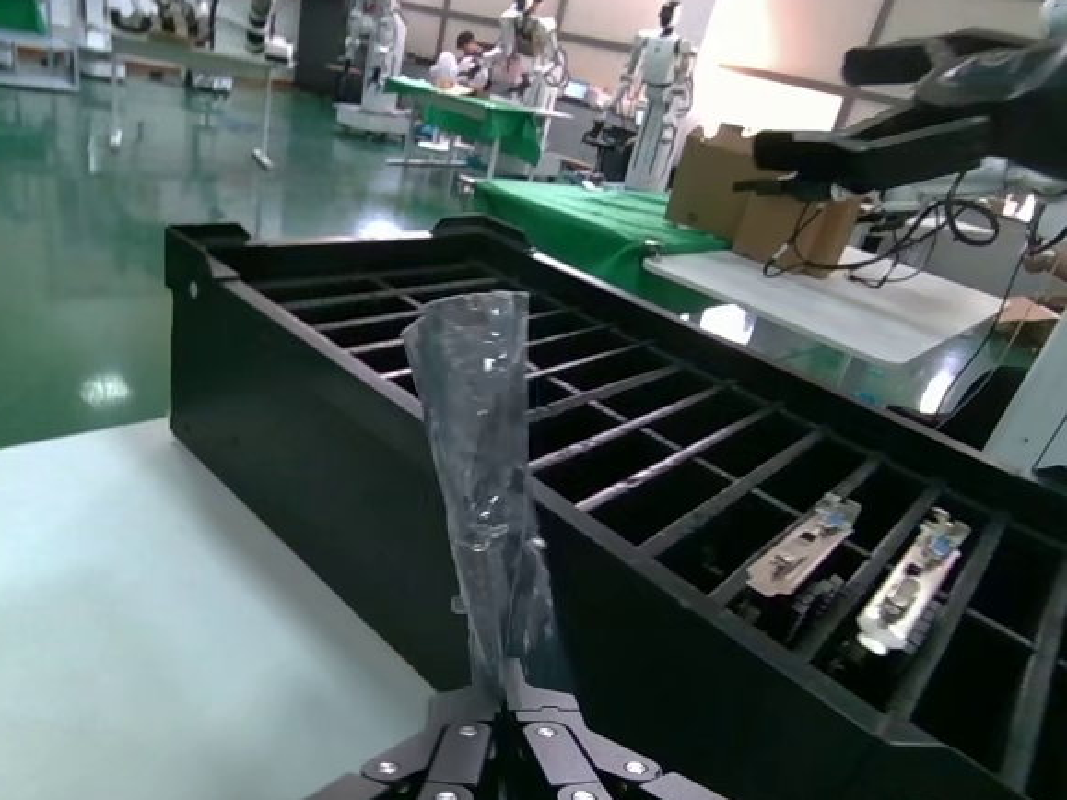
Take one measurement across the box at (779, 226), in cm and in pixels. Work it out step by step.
Actual size ≈ 26.1 cm
Edges: (741, 219), (848, 239)
Apparent size = √((848 − 741)² + (239 − 219)²) = 109 px
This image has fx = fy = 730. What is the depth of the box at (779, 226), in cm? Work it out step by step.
Distance from the camera = focal length × actual size / apparent size = 730 × 26.1 / 109 = 174.8 cm
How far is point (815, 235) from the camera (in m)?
1.731
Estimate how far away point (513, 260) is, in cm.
67.6
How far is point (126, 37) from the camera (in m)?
4.101
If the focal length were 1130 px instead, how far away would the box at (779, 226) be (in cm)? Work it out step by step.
Distance from the camera = focal length × actual size / apparent size = 1130 × 26.1 / 109 = 270.6 cm
